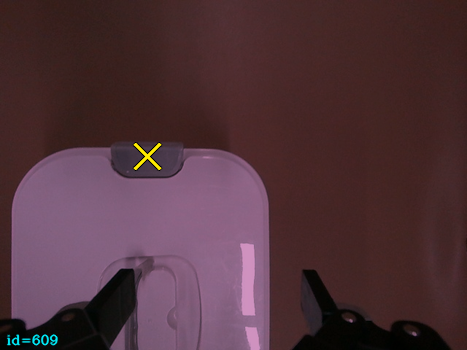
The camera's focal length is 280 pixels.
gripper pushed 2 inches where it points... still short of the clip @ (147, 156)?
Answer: yep
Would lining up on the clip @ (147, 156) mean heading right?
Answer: nope
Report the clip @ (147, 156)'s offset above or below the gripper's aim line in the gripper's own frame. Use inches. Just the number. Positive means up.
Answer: 2.9
